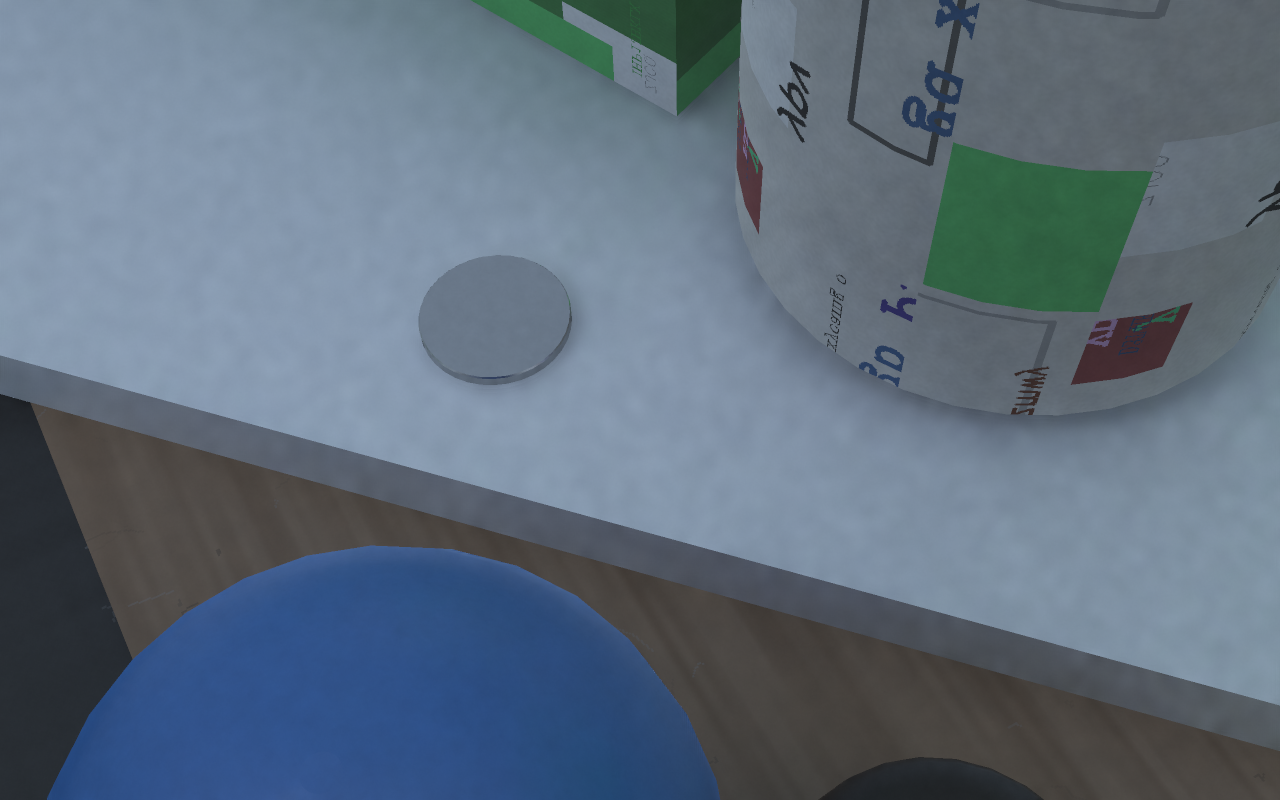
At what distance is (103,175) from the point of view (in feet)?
0.808

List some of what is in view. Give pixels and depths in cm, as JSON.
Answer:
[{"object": "coin", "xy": [495, 320], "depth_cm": 22.6}]

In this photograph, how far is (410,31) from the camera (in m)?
0.263

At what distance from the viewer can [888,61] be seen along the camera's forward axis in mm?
167

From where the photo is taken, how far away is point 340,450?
21.7 centimetres

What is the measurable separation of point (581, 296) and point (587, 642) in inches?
3.53

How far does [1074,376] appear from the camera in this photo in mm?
201

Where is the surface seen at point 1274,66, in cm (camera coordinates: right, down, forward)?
(6.6, -3.4, 15.5)

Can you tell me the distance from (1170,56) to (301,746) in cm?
10.8

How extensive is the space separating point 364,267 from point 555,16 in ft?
0.180

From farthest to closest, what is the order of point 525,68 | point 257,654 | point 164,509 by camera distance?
point 525,68 > point 164,509 > point 257,654

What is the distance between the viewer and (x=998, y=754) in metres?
0.203

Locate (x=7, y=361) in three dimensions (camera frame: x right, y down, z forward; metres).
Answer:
(-0.096, -0.006, 0.228)

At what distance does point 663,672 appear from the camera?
211 mm

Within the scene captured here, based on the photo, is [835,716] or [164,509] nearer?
[835,716]

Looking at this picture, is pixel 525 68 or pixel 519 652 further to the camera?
pixel 525 68

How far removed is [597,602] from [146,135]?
0.111m

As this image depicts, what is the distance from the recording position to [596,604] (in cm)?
21.7
